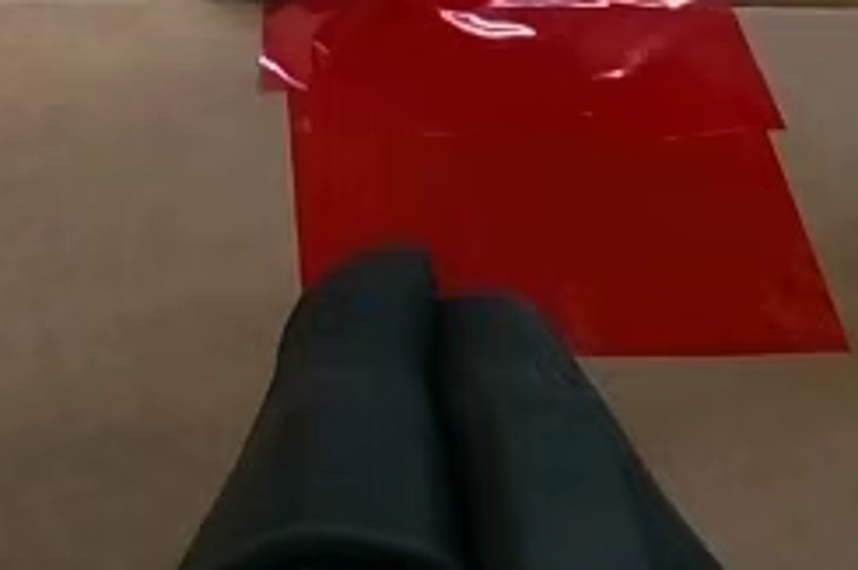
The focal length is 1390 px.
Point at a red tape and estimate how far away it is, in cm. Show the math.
Position in the image: (555, 155)
Edge pixels: (292, 153), (779, 153)
Size in the image = 779 - 292 = 487 px
True size ≈ 4.9 cm
Depth = focal length · true size / size in the image = 1390 · 4.9 / 487 = 14.0 cm
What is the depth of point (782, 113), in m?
0.14
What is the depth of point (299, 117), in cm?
13.8
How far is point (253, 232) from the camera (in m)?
0.13
